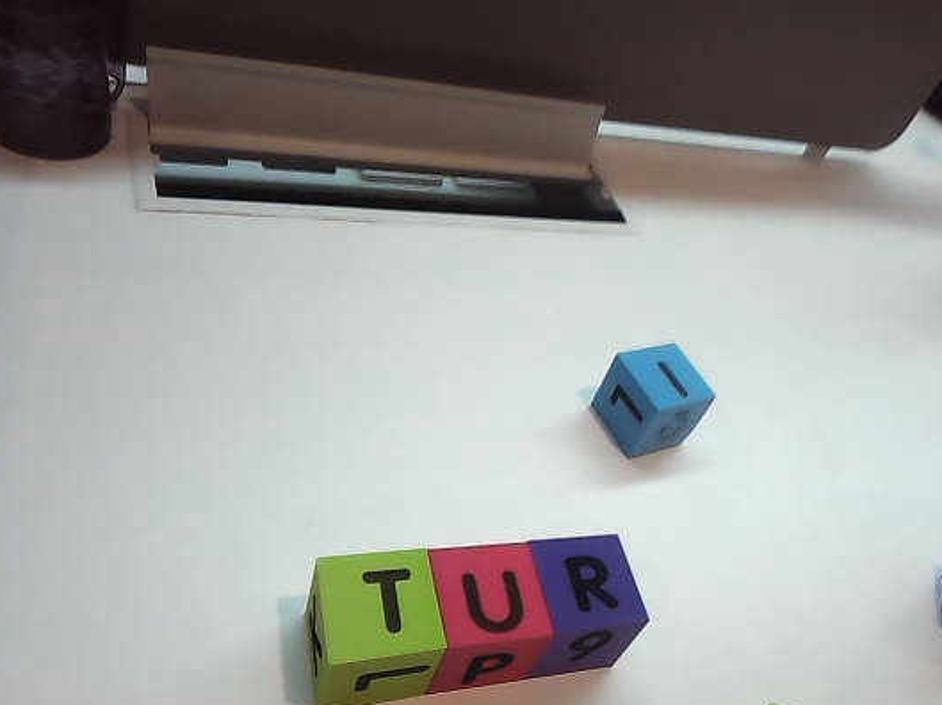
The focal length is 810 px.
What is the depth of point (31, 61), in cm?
49.5
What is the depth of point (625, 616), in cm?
38.9
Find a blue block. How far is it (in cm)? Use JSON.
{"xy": [650, 401], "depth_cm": 50.1}
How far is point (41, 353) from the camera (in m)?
0.442
